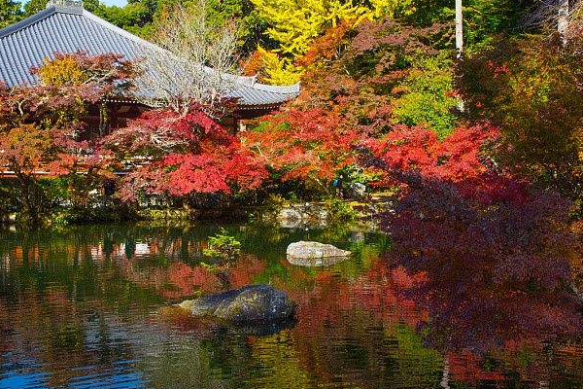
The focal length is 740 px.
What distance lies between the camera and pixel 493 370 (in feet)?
25.1

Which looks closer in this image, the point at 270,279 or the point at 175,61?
the point at 270,279

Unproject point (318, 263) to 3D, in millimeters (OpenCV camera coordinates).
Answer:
(543, 1396, 15060)

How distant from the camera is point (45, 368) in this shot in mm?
7798

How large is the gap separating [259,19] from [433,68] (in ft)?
52.7

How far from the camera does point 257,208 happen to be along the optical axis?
24322 millimetres

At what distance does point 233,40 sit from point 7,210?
1255 cm

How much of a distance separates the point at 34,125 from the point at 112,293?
12.0 m

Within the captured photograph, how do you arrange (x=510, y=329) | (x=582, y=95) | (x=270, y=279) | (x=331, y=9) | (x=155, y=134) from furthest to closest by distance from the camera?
(x=331, y=9)
(x=155, y=134)
(x=270, y=279)
(x=582, y=95)
(x=510, y=329)

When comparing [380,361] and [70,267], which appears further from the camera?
[70,267]

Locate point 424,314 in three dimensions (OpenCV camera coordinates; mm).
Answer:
(1832, 1659, 10211)

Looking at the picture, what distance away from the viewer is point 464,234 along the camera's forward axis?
5.83 m

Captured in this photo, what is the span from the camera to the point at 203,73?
24338mm

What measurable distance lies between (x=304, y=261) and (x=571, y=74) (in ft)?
27.8

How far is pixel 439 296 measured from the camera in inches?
249

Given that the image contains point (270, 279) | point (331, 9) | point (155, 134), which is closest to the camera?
point (270, 279)

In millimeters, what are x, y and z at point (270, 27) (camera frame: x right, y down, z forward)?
(-998, -7948, 35586)

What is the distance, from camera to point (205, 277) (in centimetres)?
1317

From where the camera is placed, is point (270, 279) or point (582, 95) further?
point (270, 279)

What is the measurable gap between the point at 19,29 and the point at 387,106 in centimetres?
1487

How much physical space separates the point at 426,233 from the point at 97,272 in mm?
9240

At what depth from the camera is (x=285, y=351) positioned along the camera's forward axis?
8.46 m

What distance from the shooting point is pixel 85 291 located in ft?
39.6
